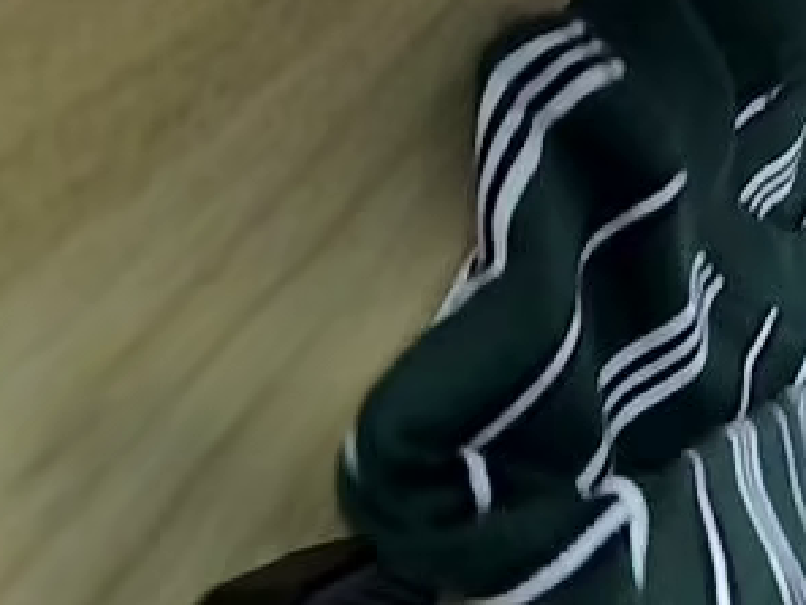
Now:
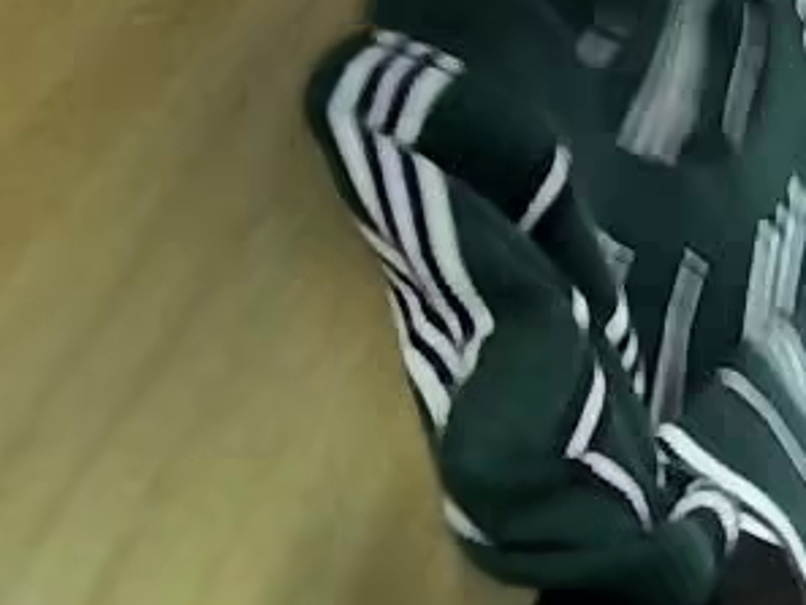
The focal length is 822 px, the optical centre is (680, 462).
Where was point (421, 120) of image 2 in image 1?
[572, 105]
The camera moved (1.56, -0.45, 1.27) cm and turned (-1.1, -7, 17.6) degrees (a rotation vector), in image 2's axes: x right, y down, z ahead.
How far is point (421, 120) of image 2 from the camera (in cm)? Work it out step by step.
In image 1: (572, 105)
Lens distortion: small
Without the rotation = (572, 105) rotated by (1.1, 7, -17.6) degrees = (567, 126)
Shift in x = 567 - 421 = 146 px
Pixels from centre = 567 - 680 = -113 px
Depth = (focal length * move right - pixels from centre * move ahead) / shift = (822 * 1.56 - (-113) * 1.27) / 146 = (1282.32 - (-143.51)) / 146 = 1425.83 / 146 = 9.8 cm
